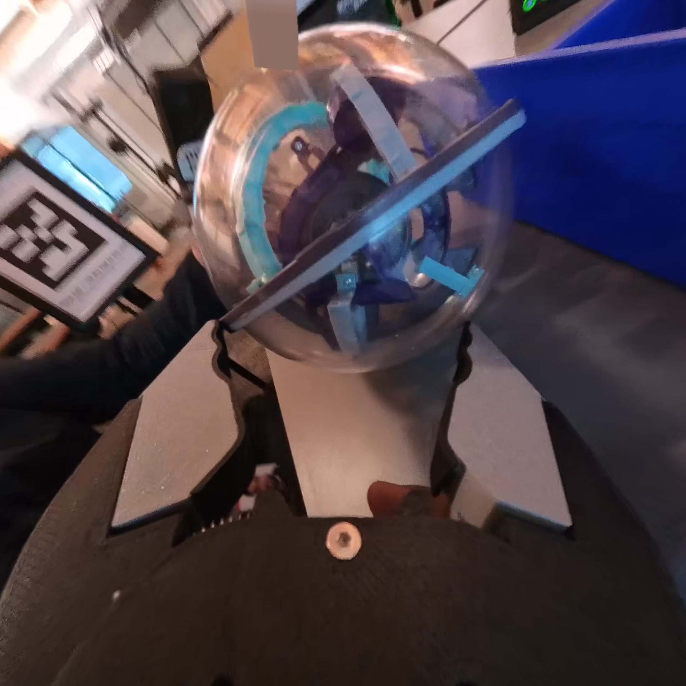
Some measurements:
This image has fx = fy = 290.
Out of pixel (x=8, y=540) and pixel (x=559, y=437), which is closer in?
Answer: pixel (x=559, y=437)
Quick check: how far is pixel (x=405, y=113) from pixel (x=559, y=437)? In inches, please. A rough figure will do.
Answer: 4
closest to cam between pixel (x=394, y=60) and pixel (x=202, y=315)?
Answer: pixel (x=394, y=60)
